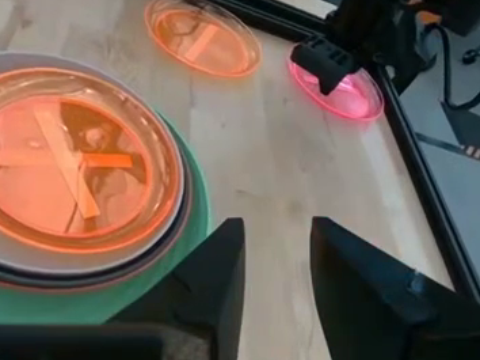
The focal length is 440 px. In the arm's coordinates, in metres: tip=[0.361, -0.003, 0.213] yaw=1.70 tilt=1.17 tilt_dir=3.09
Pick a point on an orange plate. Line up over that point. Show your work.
Orange plate: pixel (61, 170)
Where the gripper would land: below the image
Offset right in the image ≈ -0.068 m
Offset up in the image ≈ 0.143 m
Image right, in the arm's axes = (cos(yaw), sin(yaw)) = (cos(1.70), sin(1.70)) = (-0.129, 0.992)
Image up, in the arm's axes = (-sin(yaw), cos(yaw)) = (-0.992, -0.129)
Move = offset right * image right + offset up * image up = -0.068 * (-0.129, 0.992) + 0.143 * (-0.992, -0.129) = (-0.133, -0.086) m
Target = tip + move = (0.361, -0.003) + (-0.133, -0.086) = (0.228, -0.089) m
Distance to move = sqrt((-0.133)^2 + (-0.086)^2) = 0.158 m
Already lined up (within 0.02 m)? 0.158 >= 0.02, so no
